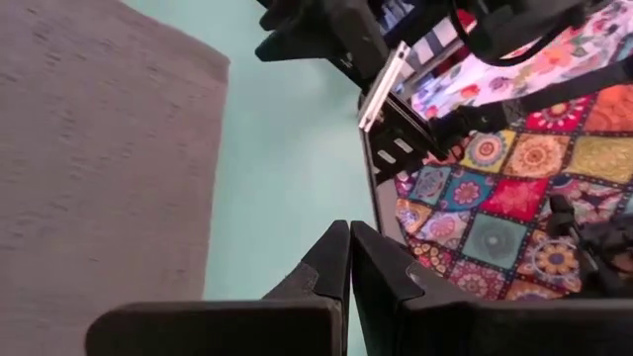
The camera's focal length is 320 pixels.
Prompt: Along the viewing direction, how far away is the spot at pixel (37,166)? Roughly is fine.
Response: About 6 inches from the camera.

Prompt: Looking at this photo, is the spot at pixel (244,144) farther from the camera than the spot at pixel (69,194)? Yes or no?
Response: Yes

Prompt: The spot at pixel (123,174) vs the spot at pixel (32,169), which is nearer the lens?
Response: Closer: the spot at pixel (32,169)

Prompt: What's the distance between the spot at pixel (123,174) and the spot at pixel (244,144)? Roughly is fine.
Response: Looks like 4 inches.

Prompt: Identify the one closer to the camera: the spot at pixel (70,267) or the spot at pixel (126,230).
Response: The nearer one is the spot at pixel (70,267).

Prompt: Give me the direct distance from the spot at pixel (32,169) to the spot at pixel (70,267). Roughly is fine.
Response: The distance is about 2 inches.

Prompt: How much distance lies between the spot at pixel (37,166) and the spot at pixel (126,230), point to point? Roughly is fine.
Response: Approximately 2 inches.

